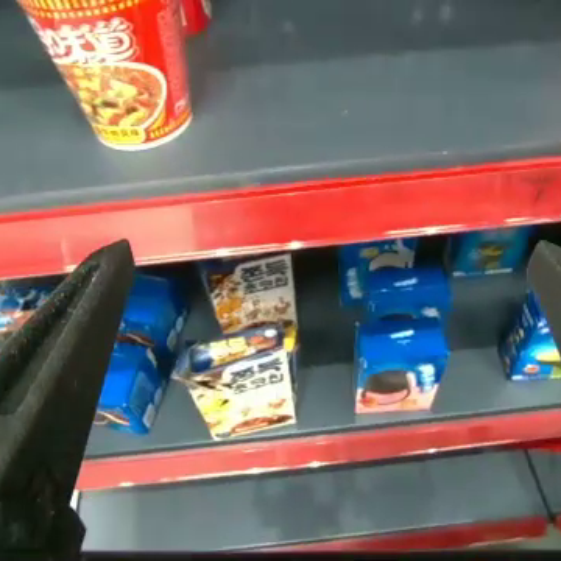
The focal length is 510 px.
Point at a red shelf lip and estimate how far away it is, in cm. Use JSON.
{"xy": [307, 197], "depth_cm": 30.6}
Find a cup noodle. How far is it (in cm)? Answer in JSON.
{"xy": [112, 70], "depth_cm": 27.7}
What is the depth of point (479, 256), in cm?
75.3
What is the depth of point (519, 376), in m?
0.673
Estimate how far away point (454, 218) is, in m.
0.323
